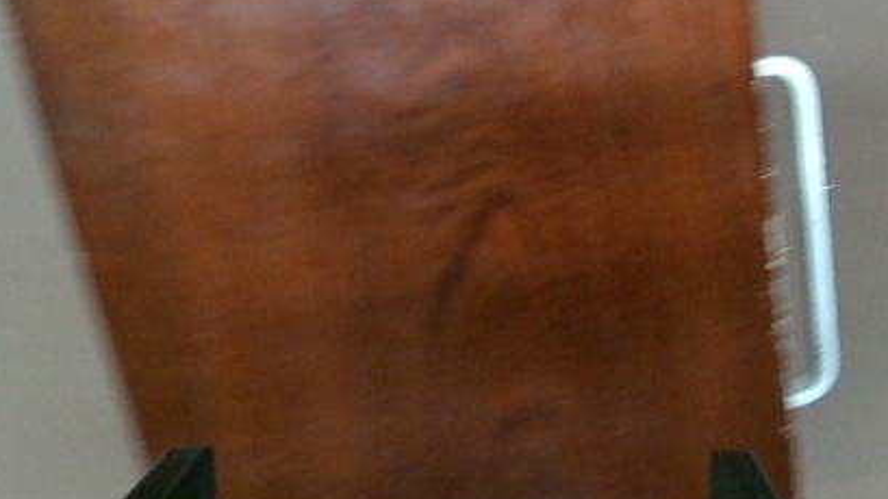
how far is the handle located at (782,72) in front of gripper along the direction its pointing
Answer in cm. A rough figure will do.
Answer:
Approx. 35 cm
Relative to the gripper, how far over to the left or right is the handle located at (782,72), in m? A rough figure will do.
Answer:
Right by 0.17 m
